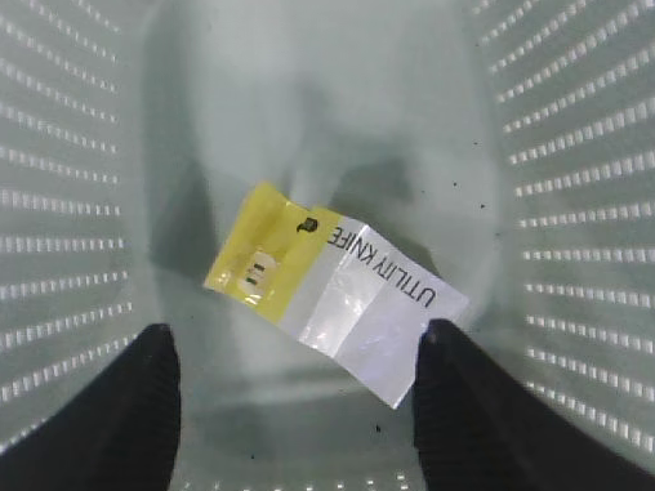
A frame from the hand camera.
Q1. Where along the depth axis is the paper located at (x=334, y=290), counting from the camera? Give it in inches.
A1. about 7.5 inches

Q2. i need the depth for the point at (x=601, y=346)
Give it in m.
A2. about 0.172 meters

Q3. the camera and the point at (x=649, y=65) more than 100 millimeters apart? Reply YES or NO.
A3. YES

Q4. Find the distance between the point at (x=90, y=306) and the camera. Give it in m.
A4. about 0.185 meters

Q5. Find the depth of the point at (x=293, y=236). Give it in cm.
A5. about 19.7 centimeters

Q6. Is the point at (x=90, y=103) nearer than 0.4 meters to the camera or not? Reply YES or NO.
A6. YES

